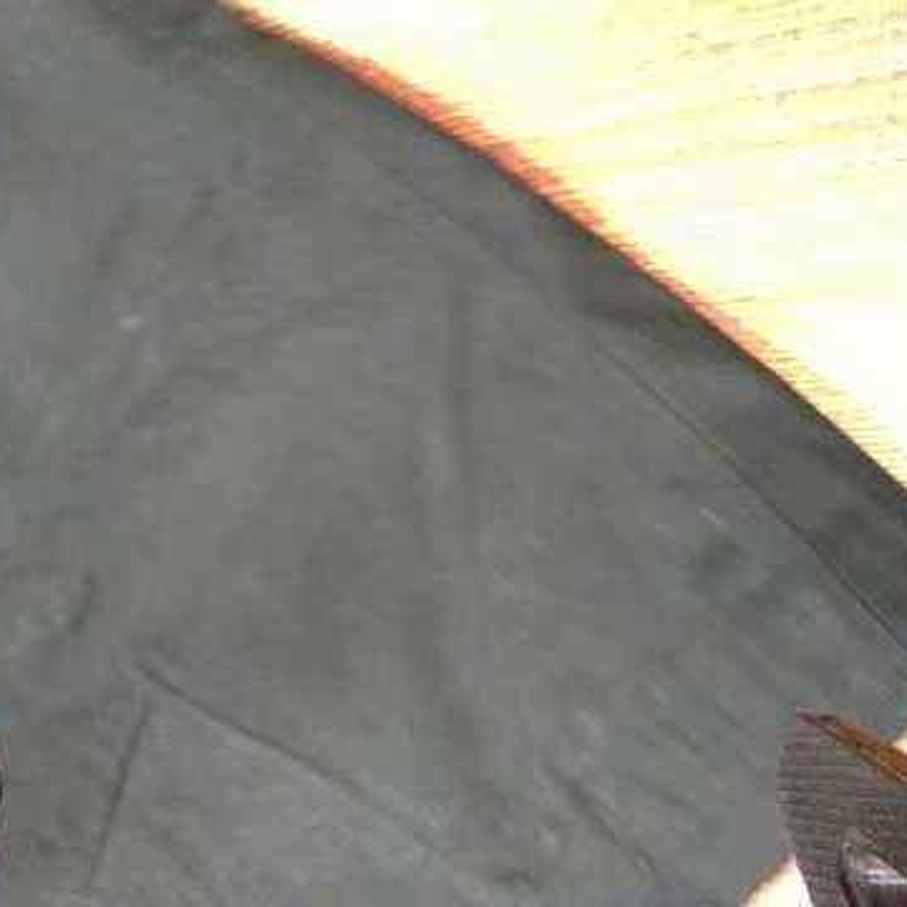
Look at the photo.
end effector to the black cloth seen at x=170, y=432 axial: 7 inches.
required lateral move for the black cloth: Left.
